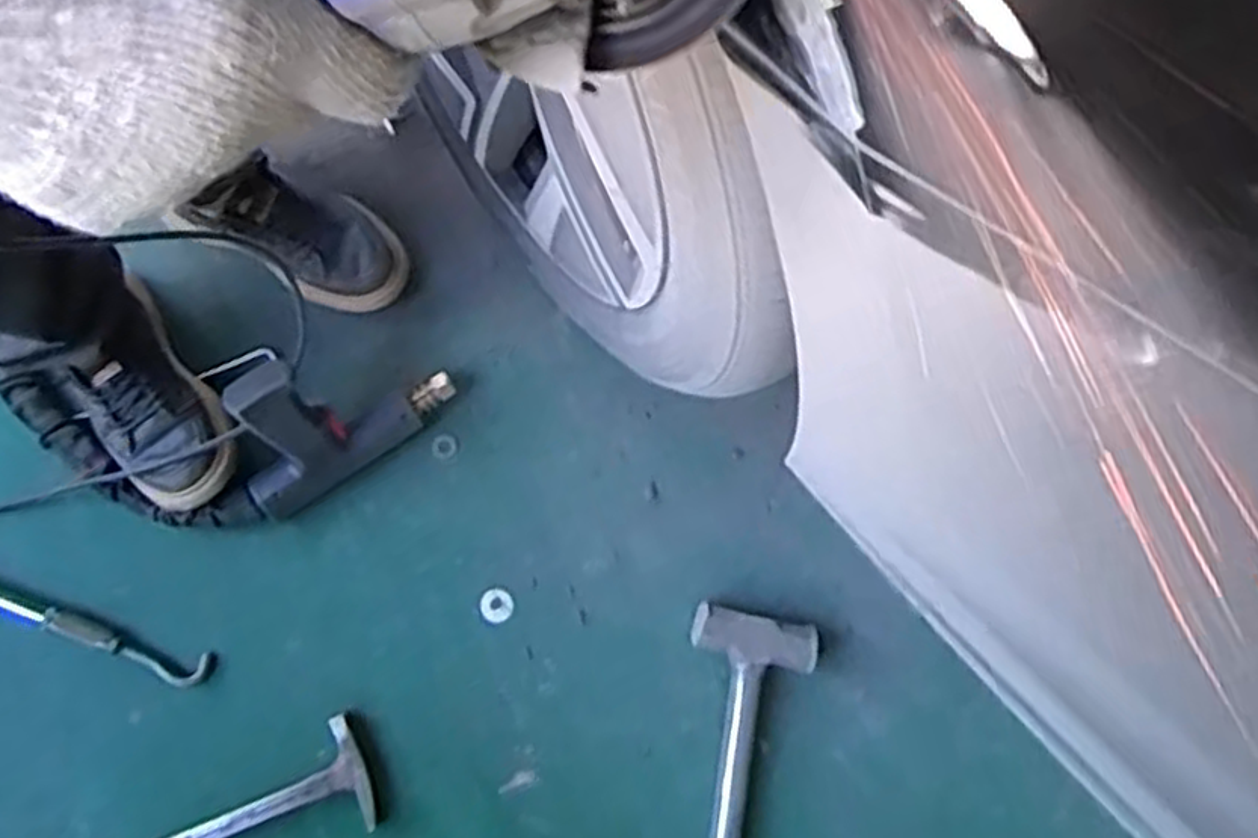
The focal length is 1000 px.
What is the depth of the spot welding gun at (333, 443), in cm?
89.3
